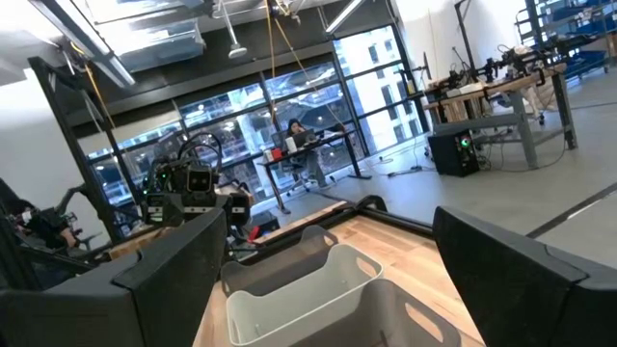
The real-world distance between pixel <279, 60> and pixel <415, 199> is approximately 262 cm.
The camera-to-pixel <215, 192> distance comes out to 61 cm.
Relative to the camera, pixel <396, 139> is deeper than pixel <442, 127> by 116 cm.
